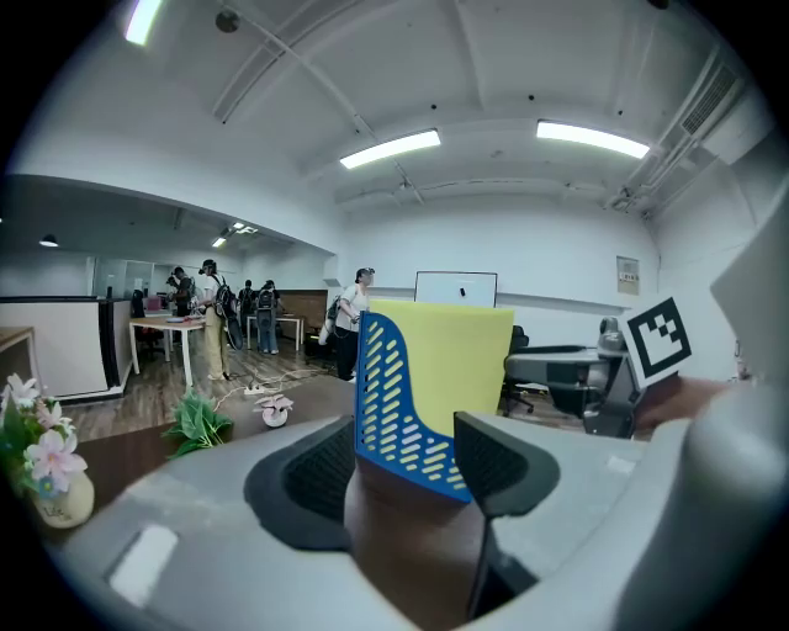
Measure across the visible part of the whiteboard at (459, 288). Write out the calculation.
Actual span ≈ 115.6 cm
Opposite edges: (416, 288), (496, 289)
Span in pixels = sqrt((496 - 416)^2 + (289 - 288)^2) = 80 px
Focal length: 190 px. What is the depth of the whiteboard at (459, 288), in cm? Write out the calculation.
Distance = focal length * actual span / span in pixels = 190 * 115.6 / 80 = 274.6 cm
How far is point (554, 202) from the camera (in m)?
2.030
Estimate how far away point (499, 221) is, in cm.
240.2
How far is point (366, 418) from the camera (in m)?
0.332
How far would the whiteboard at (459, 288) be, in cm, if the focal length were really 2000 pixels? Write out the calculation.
Distance = focal length * actual span / span in pixels = 2000 * 115.6 / 80 = 2890.0 cm
